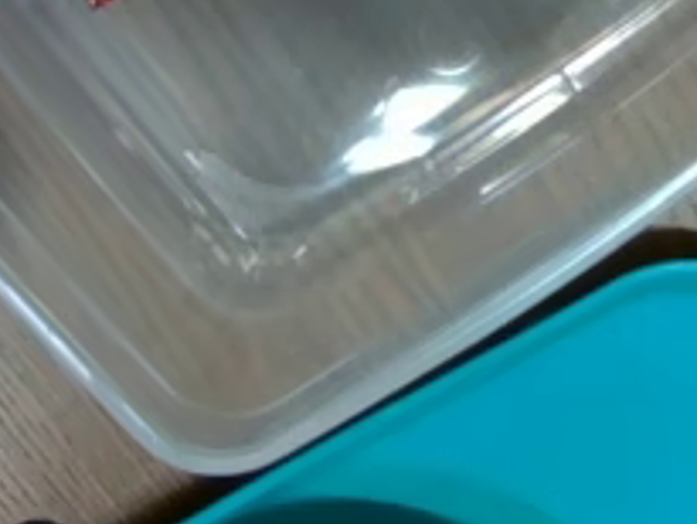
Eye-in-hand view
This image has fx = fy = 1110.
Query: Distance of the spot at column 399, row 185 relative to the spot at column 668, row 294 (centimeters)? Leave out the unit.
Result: 8.8
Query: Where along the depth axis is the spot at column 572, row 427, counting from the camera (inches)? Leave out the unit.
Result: 13.5
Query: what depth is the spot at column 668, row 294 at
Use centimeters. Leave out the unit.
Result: 32.8
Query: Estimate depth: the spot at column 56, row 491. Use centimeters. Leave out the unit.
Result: 35.4
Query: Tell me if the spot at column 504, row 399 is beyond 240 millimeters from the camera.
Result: yes
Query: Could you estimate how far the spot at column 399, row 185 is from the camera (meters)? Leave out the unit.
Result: 0.321
